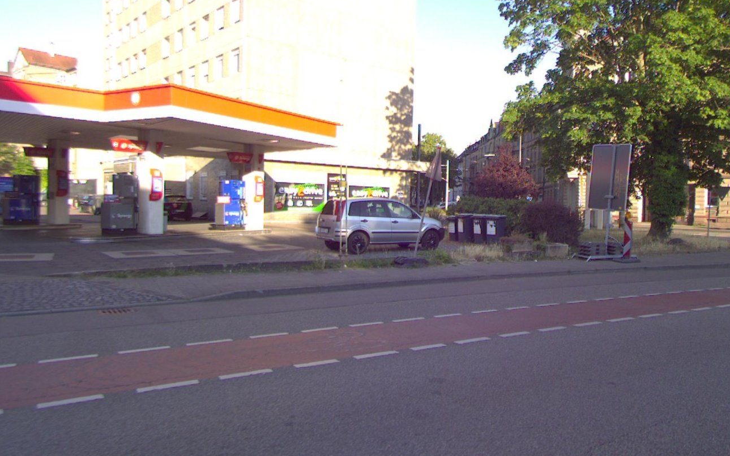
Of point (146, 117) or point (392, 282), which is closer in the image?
point (392, 282)

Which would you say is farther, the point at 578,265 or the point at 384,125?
the point at 384,125

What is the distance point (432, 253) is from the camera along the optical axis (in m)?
15.3

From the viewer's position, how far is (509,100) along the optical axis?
1015 inches

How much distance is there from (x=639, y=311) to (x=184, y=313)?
6936 millimetres

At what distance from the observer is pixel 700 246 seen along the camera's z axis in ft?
66.2

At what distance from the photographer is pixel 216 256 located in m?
15.0

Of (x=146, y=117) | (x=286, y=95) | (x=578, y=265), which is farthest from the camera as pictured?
(x=286, y=95)

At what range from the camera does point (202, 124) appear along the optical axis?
18.3 m

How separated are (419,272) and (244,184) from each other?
12.7m

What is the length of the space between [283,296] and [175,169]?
3039 cm

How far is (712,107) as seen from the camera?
2065cm

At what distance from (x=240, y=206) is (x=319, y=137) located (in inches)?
172

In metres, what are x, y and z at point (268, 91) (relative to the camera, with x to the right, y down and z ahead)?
(-5.40, -7.47, 32.34)

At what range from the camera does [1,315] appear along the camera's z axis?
8.73 meters

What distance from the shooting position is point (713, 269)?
15157mm

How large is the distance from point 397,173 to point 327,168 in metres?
5.83

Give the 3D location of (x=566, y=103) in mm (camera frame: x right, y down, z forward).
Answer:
(8940, -5345, 24091)

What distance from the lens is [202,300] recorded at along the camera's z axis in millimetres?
10114

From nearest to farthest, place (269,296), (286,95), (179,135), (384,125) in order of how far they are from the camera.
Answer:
(269,296) → (179,135) → (286,95) → (384,125)

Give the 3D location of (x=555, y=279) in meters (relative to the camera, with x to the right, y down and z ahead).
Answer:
(4.35, 1.14, 12.47)

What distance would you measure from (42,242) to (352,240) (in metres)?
9.45

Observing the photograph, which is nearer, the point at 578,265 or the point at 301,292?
the point at 301,292
